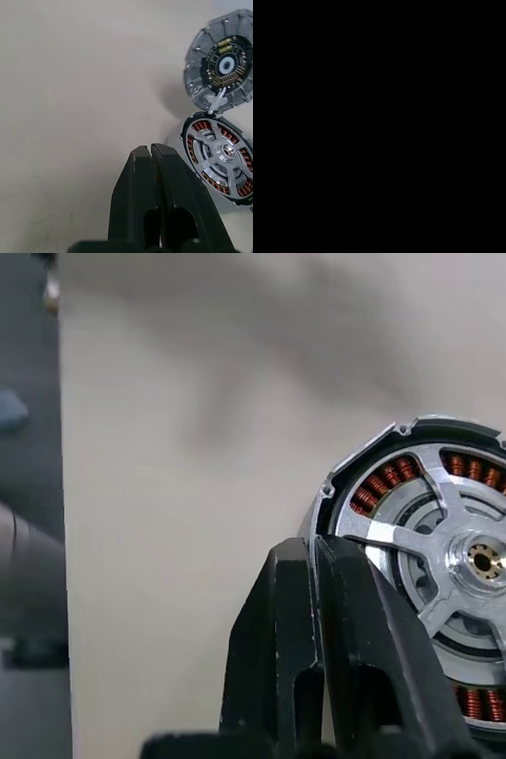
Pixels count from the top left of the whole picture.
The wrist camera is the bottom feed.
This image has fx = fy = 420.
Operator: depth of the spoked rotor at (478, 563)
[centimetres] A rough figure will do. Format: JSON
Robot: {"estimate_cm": 10}
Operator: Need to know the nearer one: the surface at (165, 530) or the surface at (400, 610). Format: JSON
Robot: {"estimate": "surface at (400, 610)"}
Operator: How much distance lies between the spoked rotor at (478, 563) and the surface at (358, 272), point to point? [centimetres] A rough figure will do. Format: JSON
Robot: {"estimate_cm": 14}
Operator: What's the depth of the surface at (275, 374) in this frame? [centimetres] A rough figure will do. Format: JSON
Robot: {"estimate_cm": 15}
